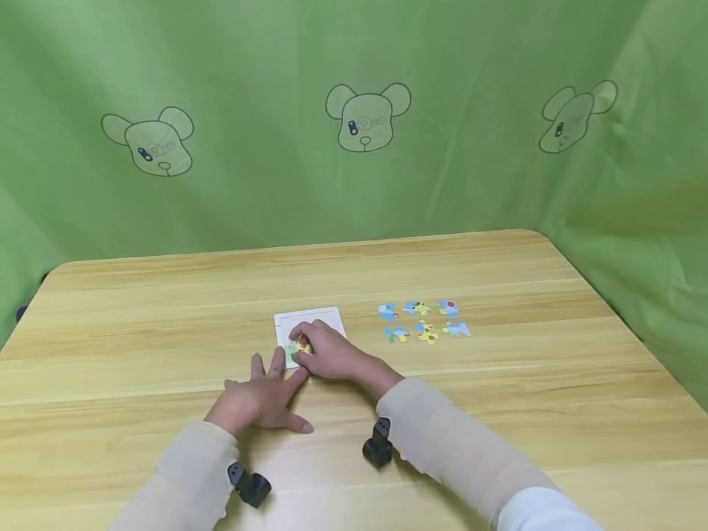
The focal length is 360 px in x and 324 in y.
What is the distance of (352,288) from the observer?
653 mm

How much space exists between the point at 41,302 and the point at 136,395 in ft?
0.962

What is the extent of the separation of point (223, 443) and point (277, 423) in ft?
0.312

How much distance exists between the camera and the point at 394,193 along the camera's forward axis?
2.198 ft

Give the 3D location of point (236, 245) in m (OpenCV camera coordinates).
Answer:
(-0.239, -0.045, 0.701)

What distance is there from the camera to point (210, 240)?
2.233 ft

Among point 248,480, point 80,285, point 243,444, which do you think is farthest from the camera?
point 80,285

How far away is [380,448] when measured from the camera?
1.385 feet

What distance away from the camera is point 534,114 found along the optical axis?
1.917 feet

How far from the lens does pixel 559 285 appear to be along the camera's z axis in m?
0.707

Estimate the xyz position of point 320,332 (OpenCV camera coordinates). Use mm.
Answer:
(-47, 105, 497)

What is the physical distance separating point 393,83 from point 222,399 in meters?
0.509

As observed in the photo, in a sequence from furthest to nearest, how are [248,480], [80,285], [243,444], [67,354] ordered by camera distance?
[80,285] > [67,354] > [243,444] > [248,480]

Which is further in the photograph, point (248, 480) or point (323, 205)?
point (323, 205)

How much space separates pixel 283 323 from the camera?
57.8 centimetres

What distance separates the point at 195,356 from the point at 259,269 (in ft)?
0.715

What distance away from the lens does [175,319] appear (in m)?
0.571

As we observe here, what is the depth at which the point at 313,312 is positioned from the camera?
601 mm

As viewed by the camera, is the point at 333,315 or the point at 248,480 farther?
the point at 333,315

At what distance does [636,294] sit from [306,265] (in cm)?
52.4

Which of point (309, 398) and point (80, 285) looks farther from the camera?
point (80, 285)

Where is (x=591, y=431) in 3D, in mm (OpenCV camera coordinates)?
(292, 230, 501)

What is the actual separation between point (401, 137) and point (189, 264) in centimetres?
46.6
